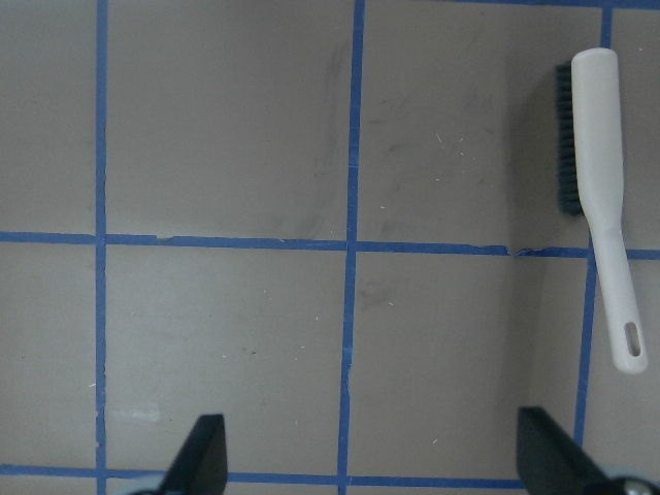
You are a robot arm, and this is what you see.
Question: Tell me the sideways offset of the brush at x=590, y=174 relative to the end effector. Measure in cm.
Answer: Best guess: 20.7 centimetres right.

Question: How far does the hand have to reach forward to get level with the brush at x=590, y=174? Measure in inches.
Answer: About 10.3 inches, forward only.

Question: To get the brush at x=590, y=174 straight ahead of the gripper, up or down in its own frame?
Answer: It's up.

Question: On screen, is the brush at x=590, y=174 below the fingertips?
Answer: No.

